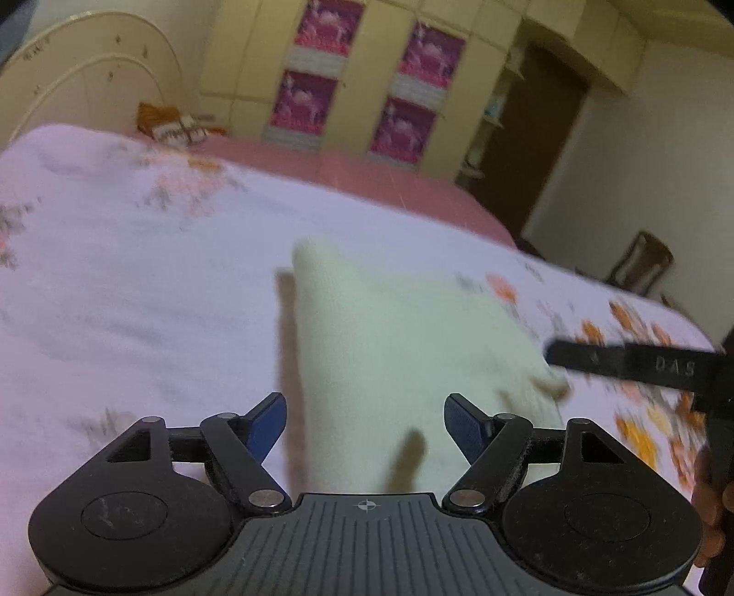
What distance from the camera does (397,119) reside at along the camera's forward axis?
2.148 metres

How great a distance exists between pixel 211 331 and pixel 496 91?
10.267 feet

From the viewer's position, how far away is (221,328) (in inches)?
8.32

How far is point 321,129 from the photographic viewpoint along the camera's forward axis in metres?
2.126

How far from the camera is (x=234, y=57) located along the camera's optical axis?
1.666 meters

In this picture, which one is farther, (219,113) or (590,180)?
(590,180)

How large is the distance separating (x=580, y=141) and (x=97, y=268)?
3.855 m

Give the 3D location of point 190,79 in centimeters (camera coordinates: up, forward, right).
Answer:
(149.1, 154.7, -110.8)

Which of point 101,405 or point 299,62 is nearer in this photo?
point 101,405

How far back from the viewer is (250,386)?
0.617ft

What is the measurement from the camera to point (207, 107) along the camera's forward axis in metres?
1.852

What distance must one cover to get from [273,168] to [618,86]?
3.175m

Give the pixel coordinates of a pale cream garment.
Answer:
(399, 339)

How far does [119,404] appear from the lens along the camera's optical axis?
0.141 meters

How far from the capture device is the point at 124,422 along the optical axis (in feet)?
0.444

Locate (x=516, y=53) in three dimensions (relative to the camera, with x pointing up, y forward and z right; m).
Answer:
(2.324, 2.143, 1.299)

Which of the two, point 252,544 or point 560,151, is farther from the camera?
point 560,151

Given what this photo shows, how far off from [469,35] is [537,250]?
7.517 feet
